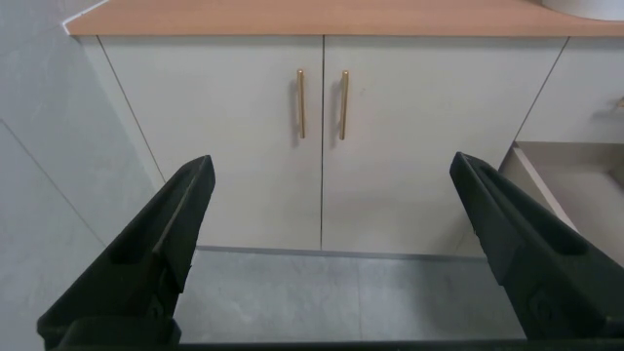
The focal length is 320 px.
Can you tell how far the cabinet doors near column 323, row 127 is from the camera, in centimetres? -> 67.6
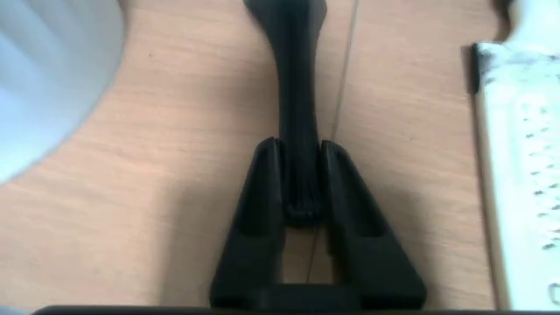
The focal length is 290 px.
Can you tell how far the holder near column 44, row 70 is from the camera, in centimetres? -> 12.7
